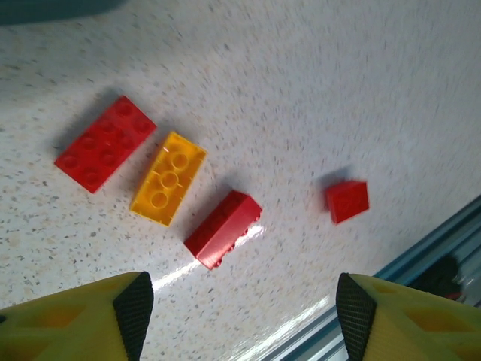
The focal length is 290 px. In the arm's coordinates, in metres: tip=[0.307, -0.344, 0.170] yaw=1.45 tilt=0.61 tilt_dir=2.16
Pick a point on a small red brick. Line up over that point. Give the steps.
Small red brick: at (347, 201)
Where the gripper would land: (158, 212)
Error right in the image ≈ 0.183 m
Error up in the image ≈ -0.005 m, after correcting for the viewing angle (in raw pixels, the point is above the landing spot)
Image right, in the arm's axes = (cos(yaw), sin(yaw)) = (cos(1.45), sin(1.45)) = (0.121, 0.993)
Image up, in the arm's axes = (-sin(yaw), cos(yaw)) = (-0.993, 0.121)
Move = error right × image right + error up × image up = 0.183 × (0.121, 0.993) + (-0.005) × (-0.993, 0.121) = (0.027, 0.181) m
New position = tip + move = (0.307, -0.344) + (0.027, 0.181) = (0.334, -0.163) m
Distance to move = √(0.027² + 0.181²) = 0.183 m
Lined up already (within 0.02 m)? 0.183 ≥ 0.02, so no
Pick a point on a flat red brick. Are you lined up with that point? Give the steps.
Flat red brick: at (105, 143)
Where the gripper would land: (158, 212)
Error right in the image ≈ -0.033 m
Error up in the image ≈ 0.049 m
Image right, in the arm's axes = (cos(yaw), sin(yaw)) = (cos(1.45), sin(1.45)) = (0.121, 0.993)
Image up, in the arm's axes = (-sin(yaw), cos(yaw)) = (-0.993, 0.121)
Move = error right × image right + error up × image up = -0.033 × (0.121, 0.993) + 0.049 × (-0.993, 0.121) = (-0.053, -0.027) m
New position = tip + move = (0.307, -0.344) + (-0.053, -0.027) = (0.254, -0.371) m
Distance to move = √((-0.053)² + (-0.027)²) = 0.059 m
Lined up (within 0.02 m)? 0.059 ≥ 0.02, so no
